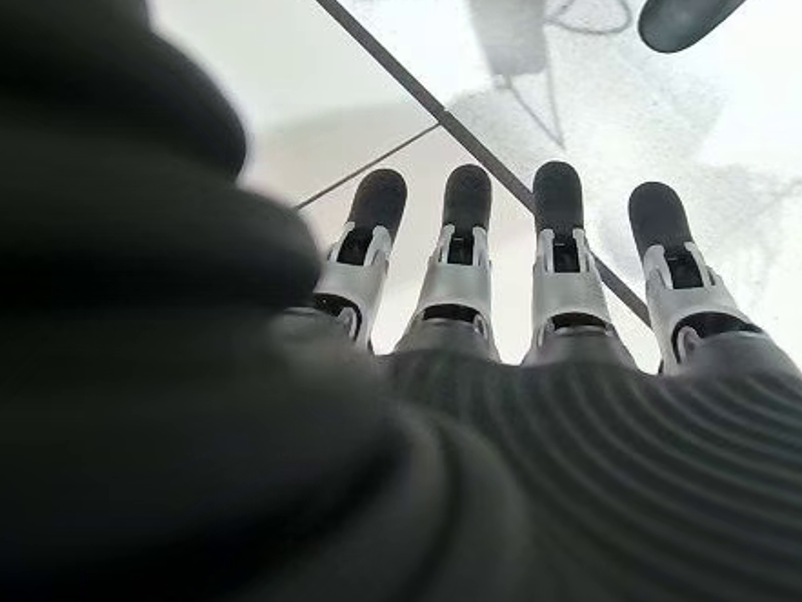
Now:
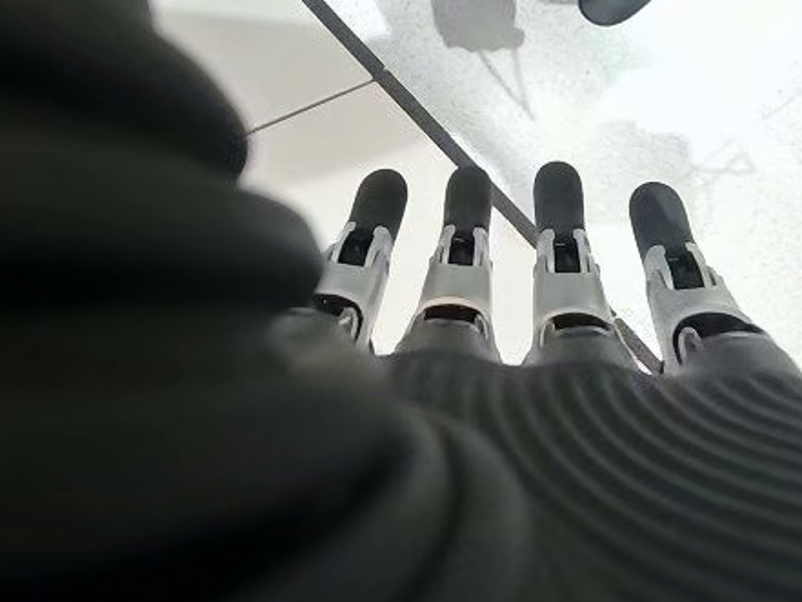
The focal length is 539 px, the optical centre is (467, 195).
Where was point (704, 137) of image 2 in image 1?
[786, 164]
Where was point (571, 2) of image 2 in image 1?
[634, 33]
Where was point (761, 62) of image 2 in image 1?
out of view
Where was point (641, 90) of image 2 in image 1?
[713, 118]
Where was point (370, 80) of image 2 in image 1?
[434, 125]
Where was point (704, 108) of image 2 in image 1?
[784, 134]
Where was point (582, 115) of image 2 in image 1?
[652, 147]
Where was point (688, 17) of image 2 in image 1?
[761, 40]
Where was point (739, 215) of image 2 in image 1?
out of view
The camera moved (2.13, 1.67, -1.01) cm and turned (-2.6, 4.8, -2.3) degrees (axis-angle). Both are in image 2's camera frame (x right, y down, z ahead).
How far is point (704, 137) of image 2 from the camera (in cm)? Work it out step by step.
In image 1: (786, 164)
Lens distortion: small
With the camera's turn undone = (786, 164) rotated by (2.6, -4.8, 2.3) degrees = (730, 153)
Parallax in x = 730 - 704 = 26 px
Pixels from centre = 730 - 467 = 263 px
Depth = (focal length * move right - pixels from centre * move ahead) / parallax = (539 * 2.13 - 263 * (-1.01)) / 26 = (1148.07 - (-265.63)) / 26 = 1413.7 / 26 = 54.4 cm
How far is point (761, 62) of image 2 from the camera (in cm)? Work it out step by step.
In image 1: out of view, so can't triangulate
Estimated depth ~ 51.8 cm
